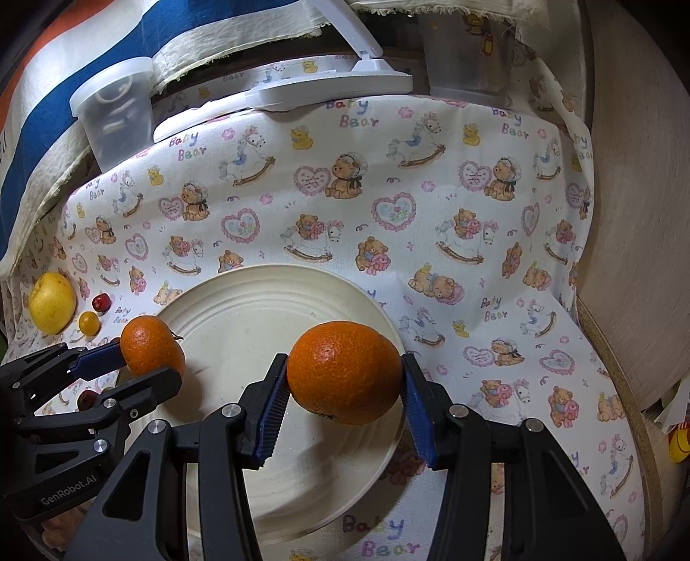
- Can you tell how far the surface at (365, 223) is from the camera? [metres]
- Approximately 0.215 m
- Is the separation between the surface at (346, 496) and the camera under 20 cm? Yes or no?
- Yes
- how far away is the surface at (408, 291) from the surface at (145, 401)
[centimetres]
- Approximately 20.9 cm
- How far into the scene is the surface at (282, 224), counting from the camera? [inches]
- Approximately 8.4 in
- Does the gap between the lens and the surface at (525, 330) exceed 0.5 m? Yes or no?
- No
